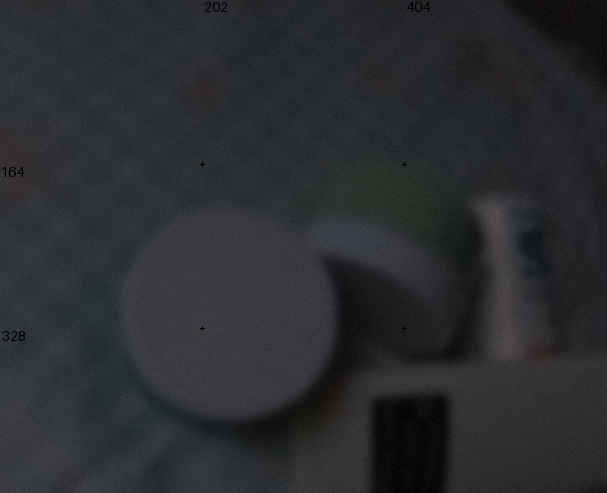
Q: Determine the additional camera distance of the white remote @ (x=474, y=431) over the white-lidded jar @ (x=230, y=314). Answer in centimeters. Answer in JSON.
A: {"value_cm": 3.3}
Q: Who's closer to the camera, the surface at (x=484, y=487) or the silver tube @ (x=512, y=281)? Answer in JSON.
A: {"value": "surface at (x=484, y=487)"}
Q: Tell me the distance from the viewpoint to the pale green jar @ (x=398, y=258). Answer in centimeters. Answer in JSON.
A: {"value_cm": 20.3}
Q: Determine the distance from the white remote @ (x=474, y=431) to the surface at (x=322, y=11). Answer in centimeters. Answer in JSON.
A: {"value_cm": 24.4}
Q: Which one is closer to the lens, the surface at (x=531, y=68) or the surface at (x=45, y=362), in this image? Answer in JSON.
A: {"value": "surface at (x=45, y=362)"}
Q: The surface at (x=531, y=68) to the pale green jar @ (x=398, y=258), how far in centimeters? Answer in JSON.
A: {"value_cm": 24.2}
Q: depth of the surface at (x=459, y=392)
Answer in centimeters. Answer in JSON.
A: {"value_cm": 21.3}
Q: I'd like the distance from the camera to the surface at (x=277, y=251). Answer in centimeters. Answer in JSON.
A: {"value_cm": 19.2}
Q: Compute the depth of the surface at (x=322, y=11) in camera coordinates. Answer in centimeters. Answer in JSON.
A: {"value_cm": 32.0}
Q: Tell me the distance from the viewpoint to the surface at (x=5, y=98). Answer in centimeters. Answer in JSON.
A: {"value_cm": 23.7}
